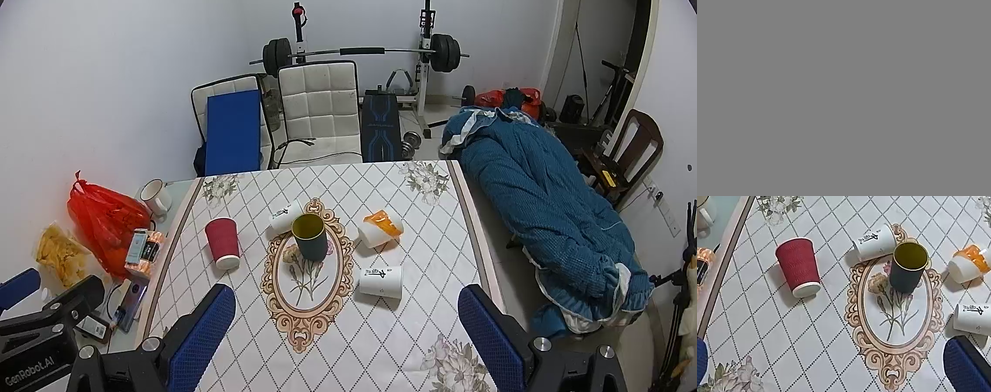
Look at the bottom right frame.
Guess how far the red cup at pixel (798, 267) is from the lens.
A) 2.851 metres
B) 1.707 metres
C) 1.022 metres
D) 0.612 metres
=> D
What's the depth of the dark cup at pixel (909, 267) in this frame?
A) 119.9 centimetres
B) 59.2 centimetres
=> B
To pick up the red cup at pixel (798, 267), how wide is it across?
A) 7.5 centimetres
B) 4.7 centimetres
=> A
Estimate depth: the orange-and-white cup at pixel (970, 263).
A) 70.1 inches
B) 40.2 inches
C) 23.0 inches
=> C
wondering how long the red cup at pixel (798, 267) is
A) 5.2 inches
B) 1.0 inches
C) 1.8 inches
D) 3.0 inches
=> A
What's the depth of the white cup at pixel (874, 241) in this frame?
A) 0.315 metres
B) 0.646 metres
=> B
